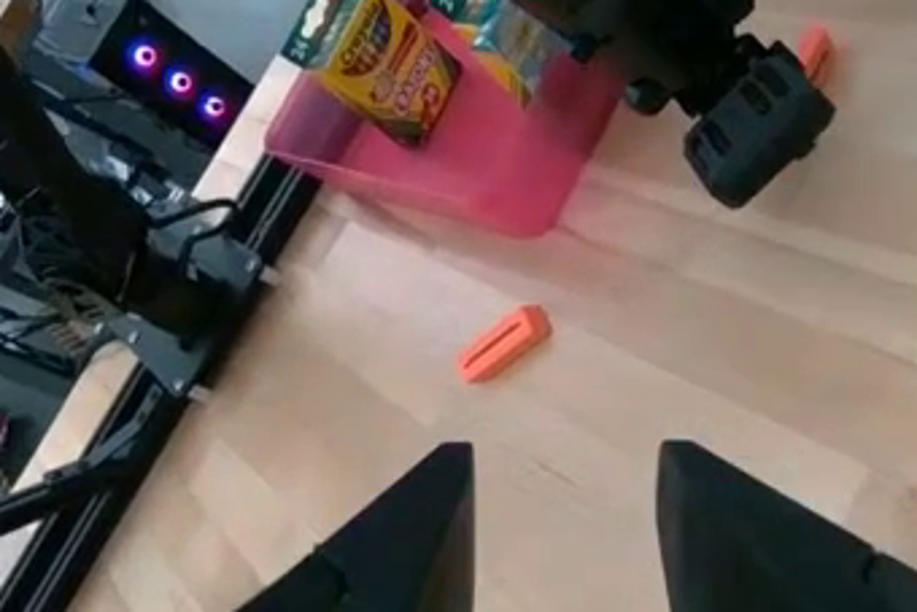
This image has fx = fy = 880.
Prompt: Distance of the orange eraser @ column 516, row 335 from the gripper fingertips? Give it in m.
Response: 0.386 m

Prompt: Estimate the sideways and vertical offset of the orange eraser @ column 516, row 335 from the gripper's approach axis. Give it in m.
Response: right: 0.003 m, down: 0.121 m

